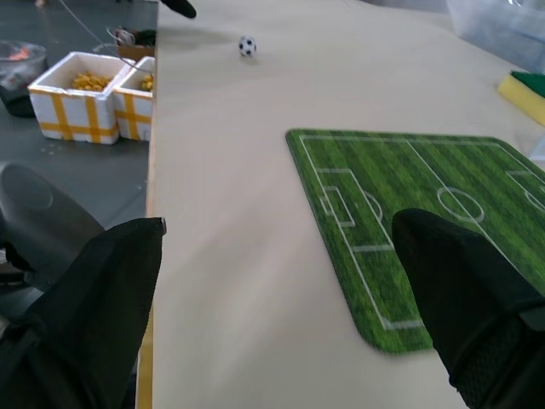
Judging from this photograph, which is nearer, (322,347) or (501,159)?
(322,347)

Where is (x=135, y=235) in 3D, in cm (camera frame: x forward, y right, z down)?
(7.9, -3.1, 0.8)

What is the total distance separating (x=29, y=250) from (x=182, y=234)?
0.914 ft

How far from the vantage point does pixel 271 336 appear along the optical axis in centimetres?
15.2

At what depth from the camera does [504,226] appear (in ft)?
0.764

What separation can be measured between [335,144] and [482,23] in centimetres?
58.5

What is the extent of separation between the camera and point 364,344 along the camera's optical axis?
155mm

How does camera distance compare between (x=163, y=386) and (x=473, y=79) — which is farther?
(x=473, y=79)

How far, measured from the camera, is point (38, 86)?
1435 millimetres

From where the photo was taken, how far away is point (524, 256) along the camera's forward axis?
0.697ft

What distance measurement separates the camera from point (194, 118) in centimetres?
28.8

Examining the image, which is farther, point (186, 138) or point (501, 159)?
point (501, 159)

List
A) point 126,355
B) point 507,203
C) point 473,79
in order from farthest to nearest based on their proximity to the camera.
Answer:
point 473,79, point 507,203, point 126,355

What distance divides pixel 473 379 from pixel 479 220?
0.201 m

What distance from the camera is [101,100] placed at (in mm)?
1443

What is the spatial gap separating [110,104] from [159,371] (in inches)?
62.40

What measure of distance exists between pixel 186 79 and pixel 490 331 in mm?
343

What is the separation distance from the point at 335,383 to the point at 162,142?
0.658 ft

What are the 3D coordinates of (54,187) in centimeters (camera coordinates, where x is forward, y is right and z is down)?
(40.9, -26.0, -1.9)

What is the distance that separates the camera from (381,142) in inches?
11.74

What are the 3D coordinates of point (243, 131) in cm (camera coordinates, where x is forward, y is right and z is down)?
(28.4, -1.9, -6.0)

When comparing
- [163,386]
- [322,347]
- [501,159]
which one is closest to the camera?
[163,386]

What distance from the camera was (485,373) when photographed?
64 mm
